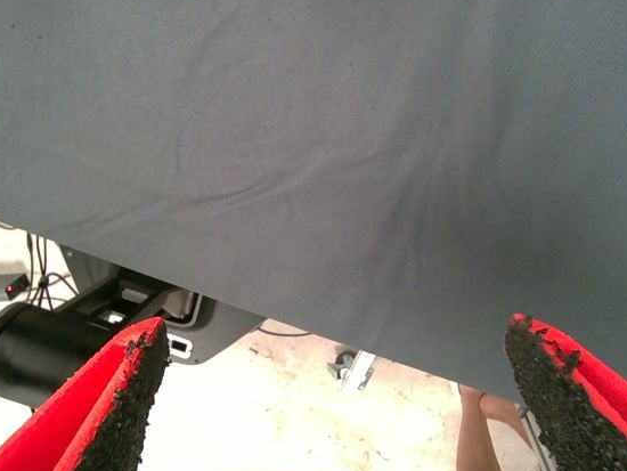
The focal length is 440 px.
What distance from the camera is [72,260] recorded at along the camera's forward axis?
976mm

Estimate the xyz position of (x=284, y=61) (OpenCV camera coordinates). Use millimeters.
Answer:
(-17, -101, 248)

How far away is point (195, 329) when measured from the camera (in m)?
1.031

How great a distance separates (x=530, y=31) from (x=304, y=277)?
0.200 m

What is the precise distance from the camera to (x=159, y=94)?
0.852ft

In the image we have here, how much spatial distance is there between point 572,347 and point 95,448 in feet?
0.279

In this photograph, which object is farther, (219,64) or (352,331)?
(352,331)

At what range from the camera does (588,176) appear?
0.263 m

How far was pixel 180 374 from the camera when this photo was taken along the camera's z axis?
148.0 centimetres

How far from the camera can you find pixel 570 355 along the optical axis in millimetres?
83

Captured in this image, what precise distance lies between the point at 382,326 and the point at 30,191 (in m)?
0.263

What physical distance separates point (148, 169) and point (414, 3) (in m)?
0.188

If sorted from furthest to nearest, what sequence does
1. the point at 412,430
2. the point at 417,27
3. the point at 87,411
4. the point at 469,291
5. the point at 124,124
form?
the point at 412,430
the point at 469,291
the point at 124,124
the point at 417,27
the point at 87,411

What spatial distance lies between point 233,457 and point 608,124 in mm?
1664

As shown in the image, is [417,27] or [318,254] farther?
[318,254]

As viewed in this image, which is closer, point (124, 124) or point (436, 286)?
point (124, 124)

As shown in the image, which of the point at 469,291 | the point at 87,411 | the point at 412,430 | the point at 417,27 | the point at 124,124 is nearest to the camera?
the point at 87,411

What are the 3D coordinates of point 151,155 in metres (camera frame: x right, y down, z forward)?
(-0.105, -0.051, 0.277)

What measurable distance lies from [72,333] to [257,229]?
0.393 m

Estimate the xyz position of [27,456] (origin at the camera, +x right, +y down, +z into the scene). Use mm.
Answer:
(-42, 32, 64)

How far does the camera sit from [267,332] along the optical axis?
4.665 feet

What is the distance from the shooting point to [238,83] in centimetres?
25.5

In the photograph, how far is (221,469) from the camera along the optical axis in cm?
161.4
